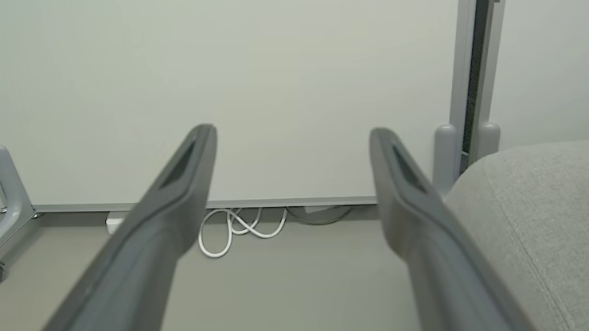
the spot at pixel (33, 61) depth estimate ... 74.3 centimeters
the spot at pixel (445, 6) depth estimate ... 63.6 centimeters
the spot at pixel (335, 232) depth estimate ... 88.5 centimeters
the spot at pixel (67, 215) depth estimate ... 102.2 centimeters
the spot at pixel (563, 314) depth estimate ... 28.2 centimeters
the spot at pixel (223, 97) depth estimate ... 75.4 centimeters
